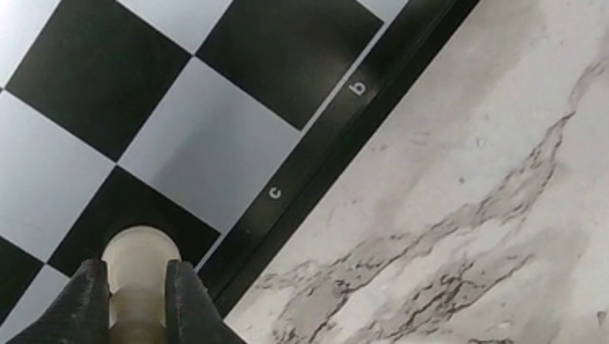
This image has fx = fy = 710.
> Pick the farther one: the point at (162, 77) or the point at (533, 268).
Of the point at (162, 77) and the point at (533, 268), the one farther from the camera is the point at (533, 268).
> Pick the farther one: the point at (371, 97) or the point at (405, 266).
Of the point at (371, 97) and the point at (405, 266), the one farther from the camera is the point at (405, 266).
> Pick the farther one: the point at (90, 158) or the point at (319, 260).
Of the point at (90, 158) and the point at (319, 260), the one farther from the camera is the point at (319, 260).
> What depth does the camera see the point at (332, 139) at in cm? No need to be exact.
The picture puts the point at (332, 139) at a depth of 17 cm.
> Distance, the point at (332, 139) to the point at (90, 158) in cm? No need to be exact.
The vector from the point at (332, 139) to the point at (90, 158) has a length of 6 cm.
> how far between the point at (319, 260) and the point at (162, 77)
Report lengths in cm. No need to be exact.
The segment joining the point at (319, 260) and the point at (162, 77) has a length of 7 cm.
